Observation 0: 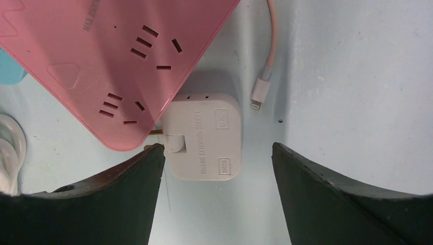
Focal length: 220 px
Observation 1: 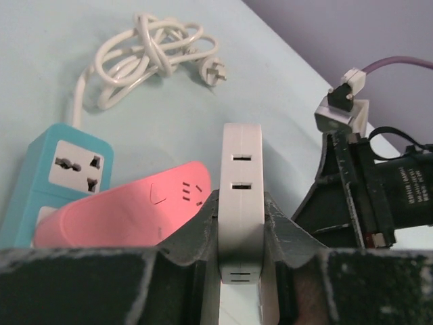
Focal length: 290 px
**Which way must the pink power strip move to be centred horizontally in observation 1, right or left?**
right

